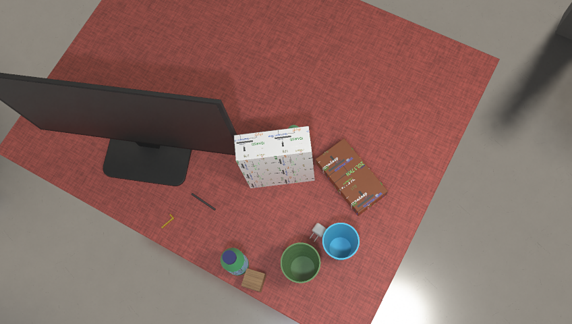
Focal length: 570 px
<question>Checking: how far is the block at pixel (x=253, y=280) from my camera right now? Answer in a sentence.</question>
<answer>The block at pixel (x=253, y=280) appears at a camera distance of 1.33 metres.</answer>
<question>Checking: how far is point (x=36, y=69) from my camera right now? Answer in a sentence.</question>
<answer>Point (x=36, y=69) appears at a camera distance of 2.34 metres.</answer>
<question>Checking: how far is the cup at pixel (x=340, y=241) from my camera right now? Answer in a sentence.</question>
<answer>The cup at pixel (x=340, y=241) appears at a camera distance of 1.38 metres.</answer>
<question>Checking: how far is point (x=257, y=133) from my camera right now? Answer in a sentence.</question>
<answer>Point (x=257, y=133) appears at a camera distance of 1.23 metres.</answer>
<question>Checking: how far is the bottle at pixel (x=234, y=261) from my camera right now? Answer in a sentence.</question>
<answer>The bottle at pixel (x=234, y=261) appears at a camera distance of 1.26 metres.</answer>
